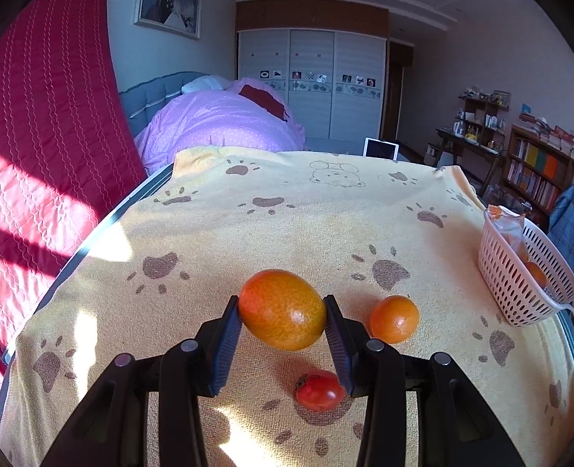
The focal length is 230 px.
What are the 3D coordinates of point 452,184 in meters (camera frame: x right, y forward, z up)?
(0.381, 0.426, 0.117)

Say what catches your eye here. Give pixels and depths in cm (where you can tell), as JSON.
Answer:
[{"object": "yellow towel", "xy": [284, 227], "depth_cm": 26.7}, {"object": "bed", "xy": [224, 121], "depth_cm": 97.4}, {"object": "white basket", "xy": [511, 295]}, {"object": "big orange fruit", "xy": [283, 310], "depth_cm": 9.7}]

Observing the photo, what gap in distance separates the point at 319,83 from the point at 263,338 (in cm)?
385.1

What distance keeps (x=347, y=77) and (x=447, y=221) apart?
3.655 meters

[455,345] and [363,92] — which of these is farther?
[363,92]

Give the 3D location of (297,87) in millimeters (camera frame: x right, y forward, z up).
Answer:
(174, 3141, 2309)

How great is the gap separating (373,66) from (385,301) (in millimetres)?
3952

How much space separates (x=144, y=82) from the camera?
109.0cm

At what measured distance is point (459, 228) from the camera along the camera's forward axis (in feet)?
0.951

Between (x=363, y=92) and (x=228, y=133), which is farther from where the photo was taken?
(x=363, y=92)

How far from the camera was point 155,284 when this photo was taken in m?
0.197

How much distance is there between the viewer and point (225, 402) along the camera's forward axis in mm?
120

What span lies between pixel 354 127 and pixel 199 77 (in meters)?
2.592

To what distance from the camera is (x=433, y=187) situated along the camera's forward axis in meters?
0.396

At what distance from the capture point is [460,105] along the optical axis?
2.256 metres

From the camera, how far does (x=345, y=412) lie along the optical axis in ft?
0.381

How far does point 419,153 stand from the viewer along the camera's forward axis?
11.913 ft

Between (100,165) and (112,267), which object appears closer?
(112,267)
